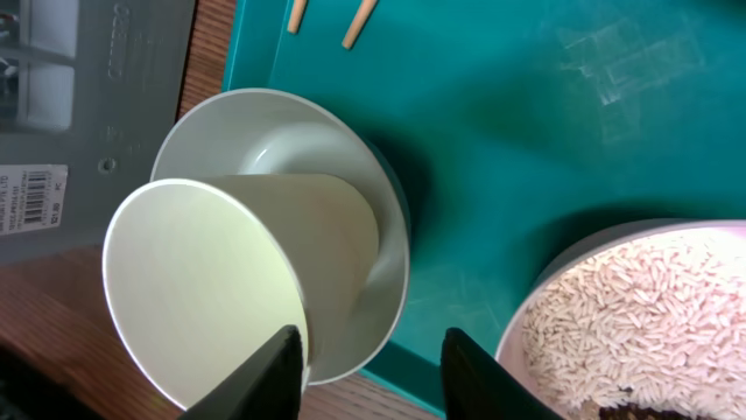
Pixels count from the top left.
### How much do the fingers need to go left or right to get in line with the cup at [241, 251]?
Maybe 48 mm to the left.

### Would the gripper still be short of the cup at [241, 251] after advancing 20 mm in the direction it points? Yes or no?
yes

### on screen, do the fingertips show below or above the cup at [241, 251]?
In the image, the fingertips are below the cup at [241, 251].

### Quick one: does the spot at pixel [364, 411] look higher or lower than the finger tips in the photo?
In the photo, the spot at pixel [364, 411] appears lower than the finger tips.

